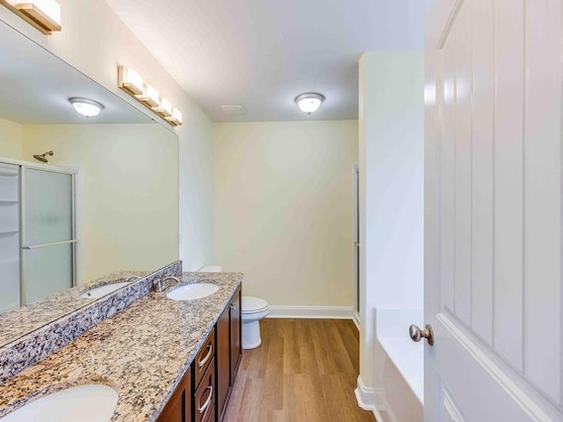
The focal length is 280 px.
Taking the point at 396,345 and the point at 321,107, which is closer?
the point at 396,345

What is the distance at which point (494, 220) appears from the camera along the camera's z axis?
0.61 m

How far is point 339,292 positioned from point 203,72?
277 centimetres

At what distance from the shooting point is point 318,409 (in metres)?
1.88

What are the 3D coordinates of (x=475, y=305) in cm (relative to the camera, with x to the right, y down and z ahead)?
(46, 23, 68)

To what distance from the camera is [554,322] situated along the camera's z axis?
447 millimetres

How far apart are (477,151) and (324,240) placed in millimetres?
2792

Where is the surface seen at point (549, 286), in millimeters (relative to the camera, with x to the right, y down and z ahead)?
(428, 120, 460)

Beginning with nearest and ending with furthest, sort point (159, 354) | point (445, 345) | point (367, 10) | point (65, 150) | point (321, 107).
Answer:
point (445, 345) < point (159, 354) < point (65, 150) < point (367, 10) < point (321, 107)

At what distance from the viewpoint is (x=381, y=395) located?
1839mm

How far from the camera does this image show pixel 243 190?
3.41m

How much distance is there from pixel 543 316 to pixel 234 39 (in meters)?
1.93

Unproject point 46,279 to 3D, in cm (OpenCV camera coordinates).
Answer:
(-99, 29, 114)

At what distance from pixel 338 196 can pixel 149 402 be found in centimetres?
294

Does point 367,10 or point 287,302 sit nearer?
point 367,10

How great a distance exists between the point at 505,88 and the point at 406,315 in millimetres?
1693

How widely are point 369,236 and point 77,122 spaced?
182 centimetres

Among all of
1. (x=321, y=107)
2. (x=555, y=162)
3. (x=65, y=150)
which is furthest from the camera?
(x=321, y=107)

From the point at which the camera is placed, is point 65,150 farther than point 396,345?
No

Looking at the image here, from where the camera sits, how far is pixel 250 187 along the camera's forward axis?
3.41 metres

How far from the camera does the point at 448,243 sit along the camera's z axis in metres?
0.82

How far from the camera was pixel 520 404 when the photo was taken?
52 cm

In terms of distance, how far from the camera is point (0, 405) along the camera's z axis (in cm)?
72
